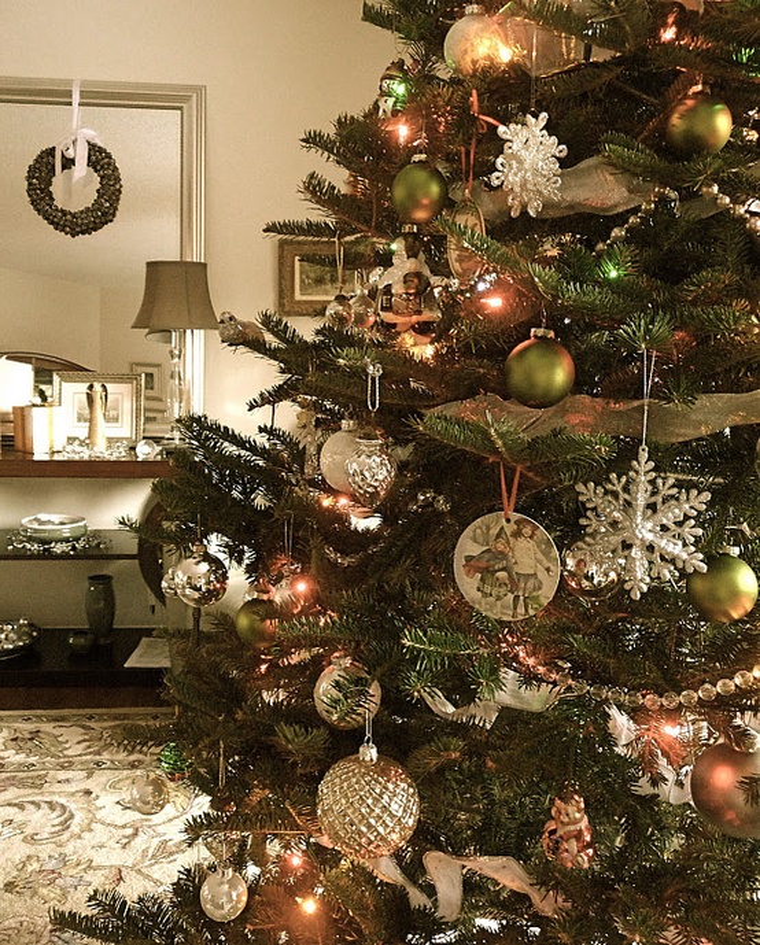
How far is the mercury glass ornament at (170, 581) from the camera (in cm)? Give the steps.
Endpoints: (170, 566), (173, 598)
Physical size ≈ 3.8 cm
Size in pixels = √((173 - 170)² + (598 - 566)²) = 32 px
Focal length ≈ 880 px
Depth = focal length · physical size / size in pixels = 880 · 3.8 / 32 = 104.5 cm
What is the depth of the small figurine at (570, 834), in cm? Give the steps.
Endpoints: (567, 791), (575, 868)
Physical size ≈ 7.7 cm
Size in pixels = √((575 - 567)² + (868 - 791)²) = 77 px
Depth = focal length · physical size / size in pixels = 880 · 7.7 / 77 = 88.0 cm
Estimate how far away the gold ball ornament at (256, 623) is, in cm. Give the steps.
Endpoints: (256, 597), (256, 648)
Physical size ≈ 5.7 cm
Size in pixels = 648 - 597 = 51 px
Depth = focal length · physical size / size in pixels = 880 · 5.7 / 51 = 98.4 cm
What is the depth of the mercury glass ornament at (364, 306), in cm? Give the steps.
Endpoints: (361, 287), (364, 329)
Physical size ≈ 5.2 cm
Size in pixels = √((364 - 361)² + (329 - 287)²) = 42 px
Depth = focal length · physical size / size in pixels = 880 · 5.2 / 42 = 109.0 cm
